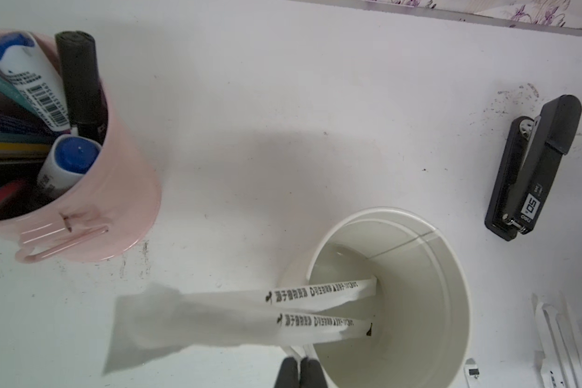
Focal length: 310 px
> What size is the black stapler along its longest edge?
Maybe 14.8 cm.
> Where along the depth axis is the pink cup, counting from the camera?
It's 16.6 cm away.
